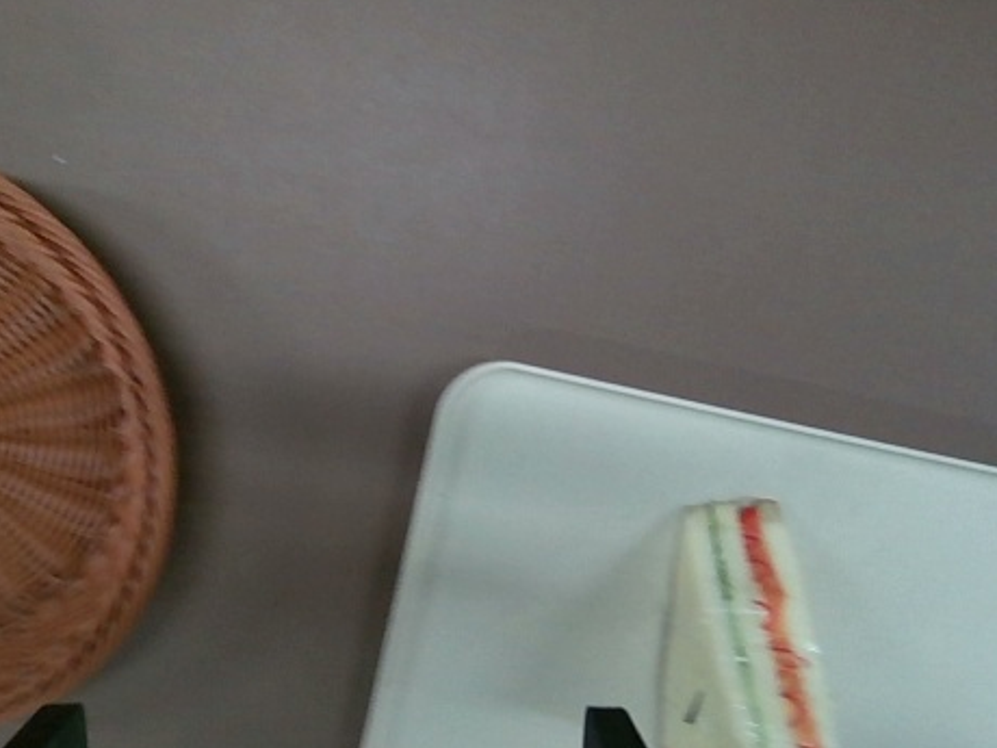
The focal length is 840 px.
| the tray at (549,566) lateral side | right |
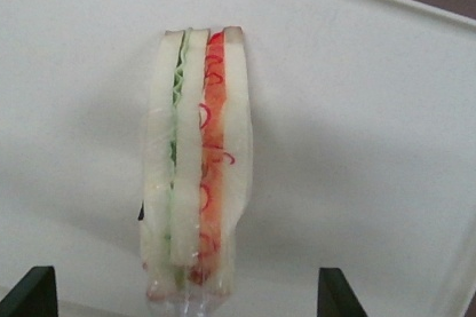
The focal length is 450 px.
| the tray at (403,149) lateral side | right |
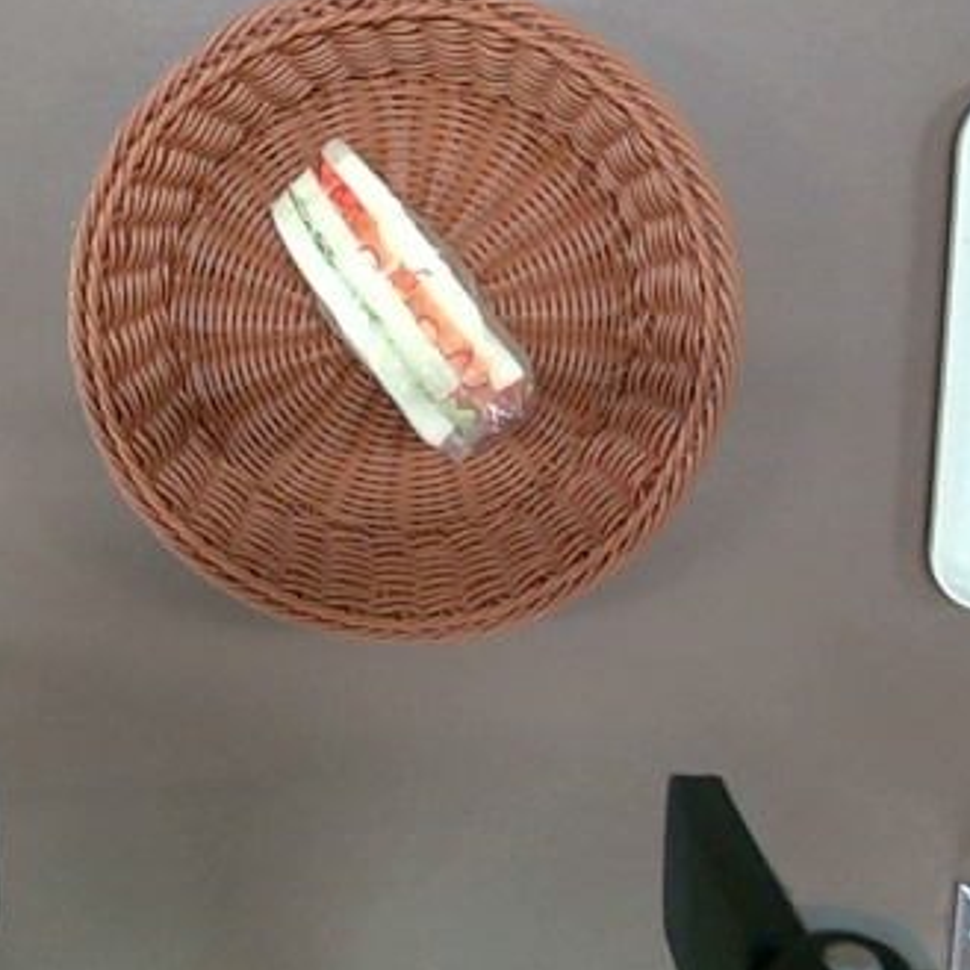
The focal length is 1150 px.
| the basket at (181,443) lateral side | left |
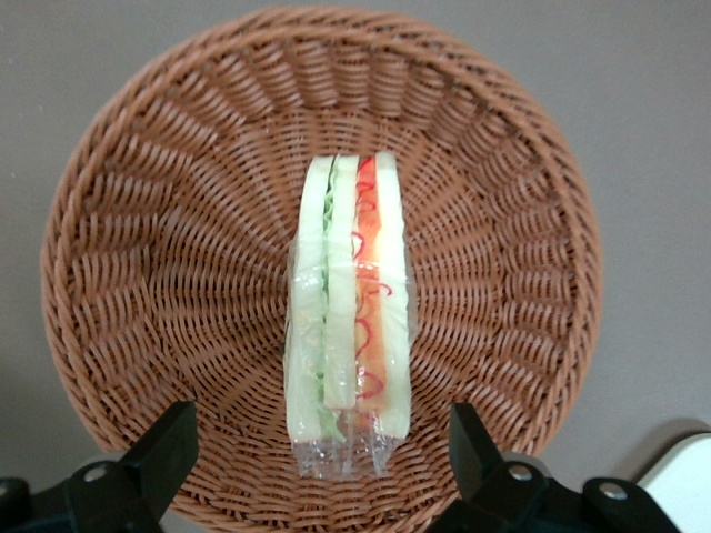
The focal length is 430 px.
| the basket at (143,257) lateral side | left |
